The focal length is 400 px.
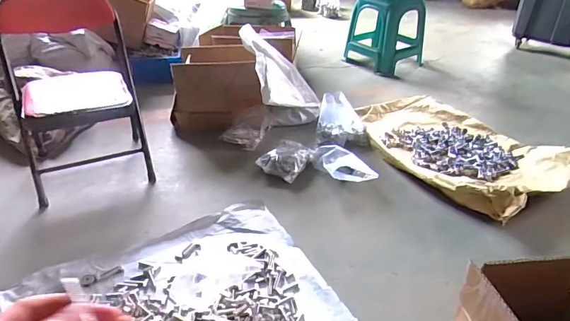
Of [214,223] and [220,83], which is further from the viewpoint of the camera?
[220,83]

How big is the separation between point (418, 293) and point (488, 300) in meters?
0.36

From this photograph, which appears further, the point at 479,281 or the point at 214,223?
the point at 214,223

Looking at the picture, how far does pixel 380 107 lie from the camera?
167.7cm

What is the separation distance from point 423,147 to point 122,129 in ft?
3.79

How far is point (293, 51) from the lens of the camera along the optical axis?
1687 mm

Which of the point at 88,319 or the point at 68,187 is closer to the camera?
the point at 88,319

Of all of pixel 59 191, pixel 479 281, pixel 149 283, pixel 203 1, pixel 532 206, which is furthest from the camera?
pixel 203 1

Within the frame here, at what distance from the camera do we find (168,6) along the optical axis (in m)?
2.04

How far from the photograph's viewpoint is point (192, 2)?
2055 millimetres

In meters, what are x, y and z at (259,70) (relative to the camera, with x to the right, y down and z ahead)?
(-0.088, -0.315, 1.380)

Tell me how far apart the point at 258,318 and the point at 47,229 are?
0.68 metres

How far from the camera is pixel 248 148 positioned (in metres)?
1.46

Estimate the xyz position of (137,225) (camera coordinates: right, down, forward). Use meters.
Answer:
(-0.405, 0.178, 1.085)

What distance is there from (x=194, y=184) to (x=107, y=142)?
0.45m

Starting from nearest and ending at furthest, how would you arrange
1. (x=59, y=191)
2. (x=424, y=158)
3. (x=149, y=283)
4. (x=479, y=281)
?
(x=479, y=281) → (x=149, y=283) → (x=59, y=191) → (x=424, y=158)

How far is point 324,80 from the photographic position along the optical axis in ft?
6.61

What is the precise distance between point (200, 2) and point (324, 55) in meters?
0.74

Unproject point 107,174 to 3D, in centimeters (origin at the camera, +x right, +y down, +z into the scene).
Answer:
(-57.8, 4.7, 128.4)

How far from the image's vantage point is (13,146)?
140.6 cm

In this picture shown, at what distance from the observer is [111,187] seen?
1236 millimetres

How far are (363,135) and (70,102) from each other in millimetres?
967

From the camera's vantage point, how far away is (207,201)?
3.894ft
